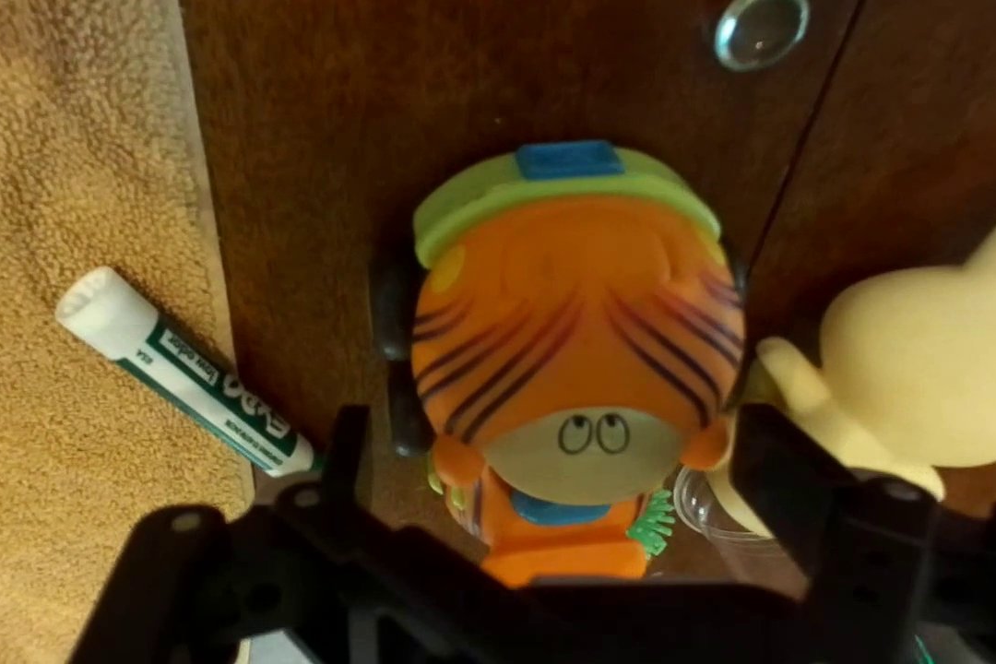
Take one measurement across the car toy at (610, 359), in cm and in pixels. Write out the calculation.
Actual size ≈ 7.1 cm
Edge pixels: (413, 370), (742, 352)
Size in the image = √((742 − 413)² + (370 − 352)²) = 329 px
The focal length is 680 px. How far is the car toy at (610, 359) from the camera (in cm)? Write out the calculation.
Distance = focal length × actual size ÷ size in the image = 680 × 7.1 ÷ 329 = 14.7 cm
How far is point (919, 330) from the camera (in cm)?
17.6
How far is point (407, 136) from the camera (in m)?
0.158
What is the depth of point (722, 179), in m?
0.173
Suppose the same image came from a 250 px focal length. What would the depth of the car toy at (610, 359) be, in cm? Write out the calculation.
Distance = focal length × actual size ÷ size in the image = 250 × 7.1 ÷ 329 = 5.4 cm
